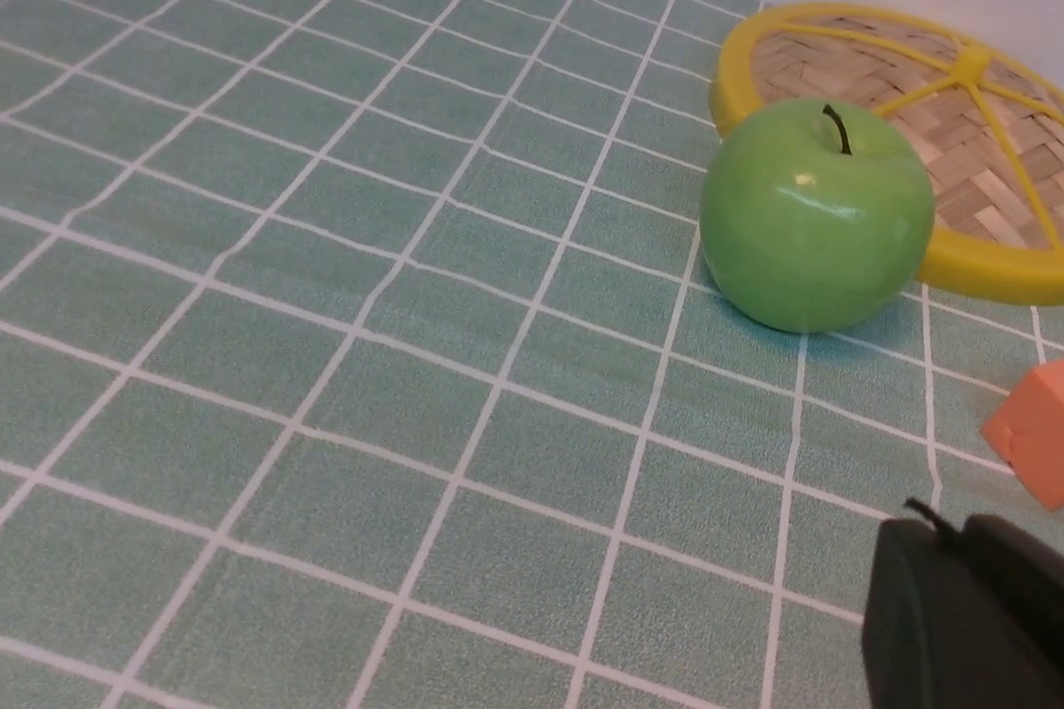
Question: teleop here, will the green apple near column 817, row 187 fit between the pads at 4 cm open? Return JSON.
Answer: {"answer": false}

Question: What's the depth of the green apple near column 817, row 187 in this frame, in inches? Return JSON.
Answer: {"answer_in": 11.6}

